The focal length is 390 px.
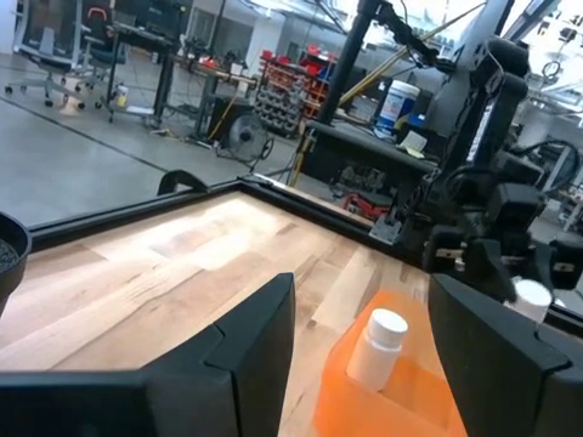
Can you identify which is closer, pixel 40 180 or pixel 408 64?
pixel 408 64

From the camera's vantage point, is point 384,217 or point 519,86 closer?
point 519,86

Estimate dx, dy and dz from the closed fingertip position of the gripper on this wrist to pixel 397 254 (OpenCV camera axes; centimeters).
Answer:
(19.4, 5.2, 66.6)

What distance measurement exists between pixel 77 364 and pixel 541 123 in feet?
16.68

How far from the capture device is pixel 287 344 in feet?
0.30

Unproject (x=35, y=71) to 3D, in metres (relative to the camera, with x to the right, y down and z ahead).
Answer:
(-3.202, -1.857, 5.242)

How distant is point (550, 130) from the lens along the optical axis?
421.7 cm

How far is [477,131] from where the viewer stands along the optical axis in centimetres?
59.8

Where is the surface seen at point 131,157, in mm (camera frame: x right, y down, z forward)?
(-1388, -536, 3580)

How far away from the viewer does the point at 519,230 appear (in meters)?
0.44

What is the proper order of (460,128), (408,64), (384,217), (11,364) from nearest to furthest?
(11,364) < (460,128) < (384,217) < (408,64)

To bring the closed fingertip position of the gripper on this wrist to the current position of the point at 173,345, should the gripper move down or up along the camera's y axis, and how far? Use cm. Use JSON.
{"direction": "down", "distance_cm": 9.8}

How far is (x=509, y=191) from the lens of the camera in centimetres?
43.2

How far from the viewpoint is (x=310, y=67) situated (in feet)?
13.27

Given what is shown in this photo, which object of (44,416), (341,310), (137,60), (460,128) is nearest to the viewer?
(44,416)

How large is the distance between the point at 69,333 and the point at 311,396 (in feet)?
0.72

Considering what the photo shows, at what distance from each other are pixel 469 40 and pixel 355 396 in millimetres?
1051

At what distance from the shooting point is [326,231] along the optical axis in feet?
2.65

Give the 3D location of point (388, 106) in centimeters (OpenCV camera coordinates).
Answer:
(36.8, -42.6, 146.9)

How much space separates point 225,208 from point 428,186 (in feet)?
1.25

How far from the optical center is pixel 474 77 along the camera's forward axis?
0.63m

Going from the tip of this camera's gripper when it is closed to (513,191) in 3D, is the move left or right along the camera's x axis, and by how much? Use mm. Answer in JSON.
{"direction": "right", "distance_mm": 236}

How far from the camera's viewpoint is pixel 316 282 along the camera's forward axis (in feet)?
1.92

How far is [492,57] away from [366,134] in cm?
73.9

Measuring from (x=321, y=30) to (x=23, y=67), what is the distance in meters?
3.75

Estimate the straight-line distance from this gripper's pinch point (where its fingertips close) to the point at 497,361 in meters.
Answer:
0.04

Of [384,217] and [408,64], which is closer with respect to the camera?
[384,217]
